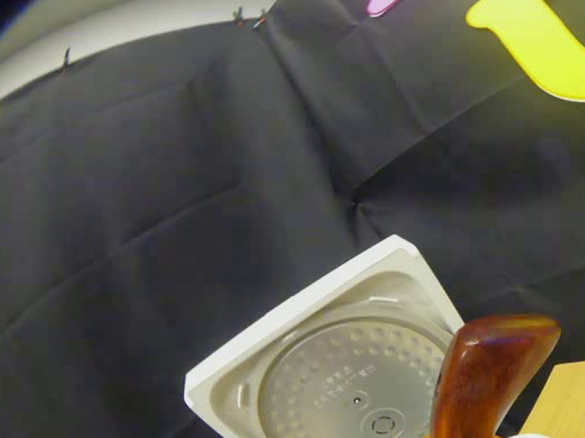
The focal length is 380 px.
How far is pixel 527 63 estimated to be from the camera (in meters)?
0.496

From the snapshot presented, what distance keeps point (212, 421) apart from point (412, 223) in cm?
64.9

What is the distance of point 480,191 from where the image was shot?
0.646m

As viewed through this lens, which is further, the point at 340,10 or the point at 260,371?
the point at 340,10

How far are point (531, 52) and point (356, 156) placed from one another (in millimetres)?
480

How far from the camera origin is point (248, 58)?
1.065 m

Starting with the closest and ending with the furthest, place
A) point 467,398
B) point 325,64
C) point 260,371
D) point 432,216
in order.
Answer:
point 467,398 < point 260,371 < point 432,216 < point 325,64

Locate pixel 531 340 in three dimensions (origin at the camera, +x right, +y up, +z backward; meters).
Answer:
(0.054, -0.032, -0.068)

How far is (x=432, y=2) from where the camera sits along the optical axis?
628 mm

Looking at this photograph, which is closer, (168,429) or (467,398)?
(467,398)

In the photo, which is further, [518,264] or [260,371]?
[518,264]

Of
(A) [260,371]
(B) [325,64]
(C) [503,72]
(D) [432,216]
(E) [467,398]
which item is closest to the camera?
(E) [467,398]

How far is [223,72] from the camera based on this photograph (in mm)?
1046

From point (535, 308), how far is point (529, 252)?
143 mm

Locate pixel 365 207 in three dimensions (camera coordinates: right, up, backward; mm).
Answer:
(176, 31, -888)

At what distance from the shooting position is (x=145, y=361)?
0.742 m

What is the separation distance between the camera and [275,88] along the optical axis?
3.289 feet

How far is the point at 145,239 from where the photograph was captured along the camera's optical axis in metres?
0.839

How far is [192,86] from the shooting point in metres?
1.021

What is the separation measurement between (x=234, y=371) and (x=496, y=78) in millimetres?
650

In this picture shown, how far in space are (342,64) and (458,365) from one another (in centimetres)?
92.4

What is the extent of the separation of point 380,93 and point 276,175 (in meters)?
0.327

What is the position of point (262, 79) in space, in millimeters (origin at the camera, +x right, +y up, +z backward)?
(-127, 453, -1017)
